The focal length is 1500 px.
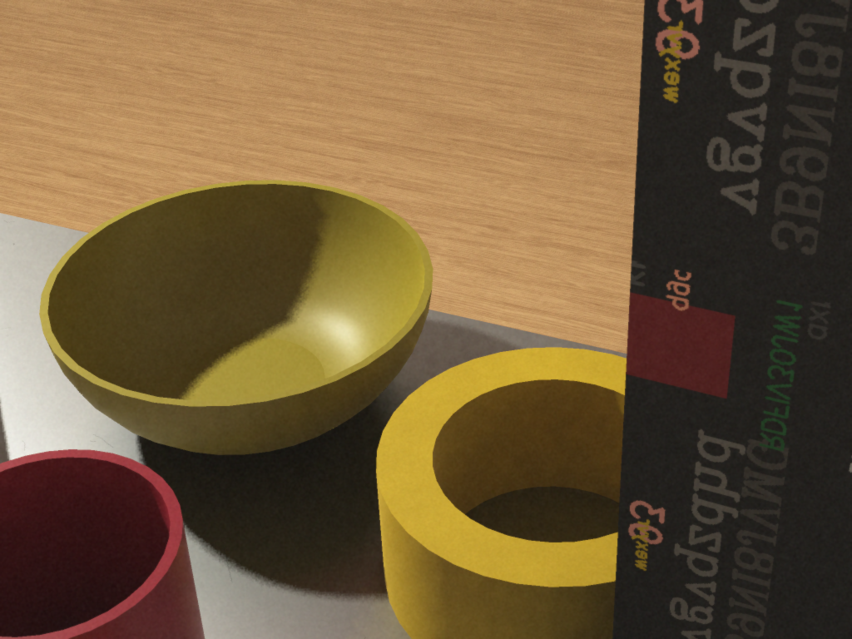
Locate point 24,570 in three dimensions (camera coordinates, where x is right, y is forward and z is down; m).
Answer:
(-0.105, 0.393, 0.066)

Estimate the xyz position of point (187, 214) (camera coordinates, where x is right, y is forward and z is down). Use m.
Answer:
(-0.095, 0.601, -0.042)

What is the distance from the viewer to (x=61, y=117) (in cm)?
270.7

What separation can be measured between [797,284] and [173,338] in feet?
1.136

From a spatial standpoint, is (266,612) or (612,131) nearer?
(266,612)

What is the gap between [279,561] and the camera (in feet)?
1.648

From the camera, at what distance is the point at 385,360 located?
20.14 inches

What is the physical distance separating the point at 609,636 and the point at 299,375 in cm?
18.6

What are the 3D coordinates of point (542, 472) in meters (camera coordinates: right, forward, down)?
(0.041, 0.522, 0.053)

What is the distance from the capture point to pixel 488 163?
2.517 meters

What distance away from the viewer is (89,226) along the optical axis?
240.7 cm

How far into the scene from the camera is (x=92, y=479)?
0.380 meters

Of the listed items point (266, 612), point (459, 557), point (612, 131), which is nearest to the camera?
point (459, 557)

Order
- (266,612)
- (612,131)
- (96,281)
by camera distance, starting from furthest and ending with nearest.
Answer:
(612,131) → (96,281) → (266,612)

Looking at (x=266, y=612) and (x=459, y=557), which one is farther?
(x=266, y=612)

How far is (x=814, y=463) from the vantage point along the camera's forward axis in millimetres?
316

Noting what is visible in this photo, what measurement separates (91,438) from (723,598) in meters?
0.284

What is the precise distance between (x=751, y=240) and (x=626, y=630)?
122 mm

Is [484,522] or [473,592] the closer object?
[473,592]

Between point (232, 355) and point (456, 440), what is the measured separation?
5.12 inches

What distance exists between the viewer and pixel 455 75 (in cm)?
278.0

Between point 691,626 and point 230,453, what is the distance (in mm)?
212

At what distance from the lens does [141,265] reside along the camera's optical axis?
0.594 metres
